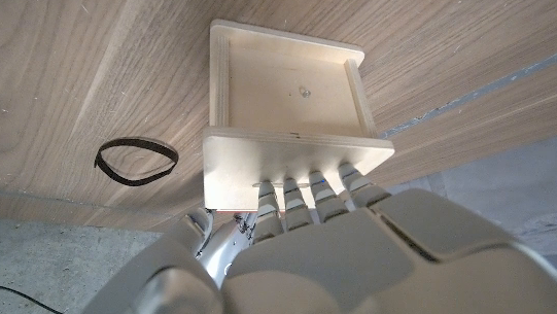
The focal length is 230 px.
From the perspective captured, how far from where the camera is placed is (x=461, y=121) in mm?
373

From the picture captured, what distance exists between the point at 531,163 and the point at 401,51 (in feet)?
1.374

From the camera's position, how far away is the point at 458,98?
325mm

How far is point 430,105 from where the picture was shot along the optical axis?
0.334 metres

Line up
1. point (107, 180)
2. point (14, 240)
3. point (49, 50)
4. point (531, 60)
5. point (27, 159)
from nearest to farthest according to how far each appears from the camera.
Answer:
point (49, 50)
point (531, 60)
point (27, 159)
point (107, 180)
point (14, 240)

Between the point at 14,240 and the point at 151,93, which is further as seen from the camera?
the point at 14,240

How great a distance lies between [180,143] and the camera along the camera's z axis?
14.23 inches

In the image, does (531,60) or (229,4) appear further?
(531,60)

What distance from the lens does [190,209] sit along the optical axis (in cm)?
63.2

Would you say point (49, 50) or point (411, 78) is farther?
point (411, 78)

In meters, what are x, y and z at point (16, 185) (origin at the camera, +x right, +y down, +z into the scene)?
(-0.521, 0.053, 0.433)

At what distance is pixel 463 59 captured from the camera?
0.269 meters

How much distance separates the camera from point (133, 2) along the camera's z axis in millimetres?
190

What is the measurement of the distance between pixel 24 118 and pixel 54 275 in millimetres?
589

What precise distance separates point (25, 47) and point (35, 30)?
0.092 ft

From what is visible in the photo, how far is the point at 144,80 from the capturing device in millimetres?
255

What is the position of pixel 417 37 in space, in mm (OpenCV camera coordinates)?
(139, -109, 241)

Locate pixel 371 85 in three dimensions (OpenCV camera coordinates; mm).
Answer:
(114, -80, 293)

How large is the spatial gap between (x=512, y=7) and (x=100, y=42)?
0.382m

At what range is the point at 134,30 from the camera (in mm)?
208

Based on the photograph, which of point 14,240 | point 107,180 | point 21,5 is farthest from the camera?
point 14,240

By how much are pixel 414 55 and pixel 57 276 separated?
3.174ft

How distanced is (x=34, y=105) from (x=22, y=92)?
0.022 meters
